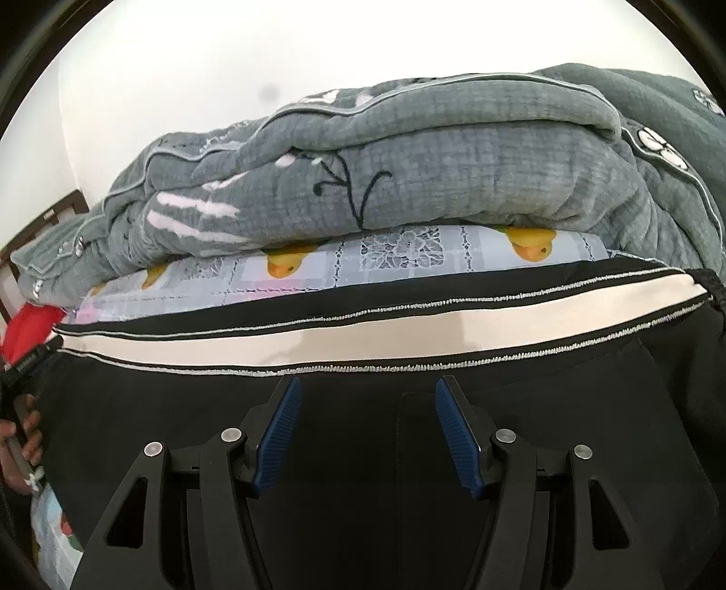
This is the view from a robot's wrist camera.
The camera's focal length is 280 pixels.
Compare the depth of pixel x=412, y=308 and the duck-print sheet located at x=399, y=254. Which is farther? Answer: The more distant is the duck-print sheet located at x=399, y=254.
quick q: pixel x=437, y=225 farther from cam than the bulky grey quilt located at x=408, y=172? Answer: Yes.
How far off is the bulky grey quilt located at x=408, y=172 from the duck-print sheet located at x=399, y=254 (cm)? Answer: Roughly 8cm.
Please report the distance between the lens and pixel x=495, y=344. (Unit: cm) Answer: 15cm from the camera.
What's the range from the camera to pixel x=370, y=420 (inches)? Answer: Around 5in.
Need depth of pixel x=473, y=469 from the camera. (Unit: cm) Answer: Roughly 6cm.
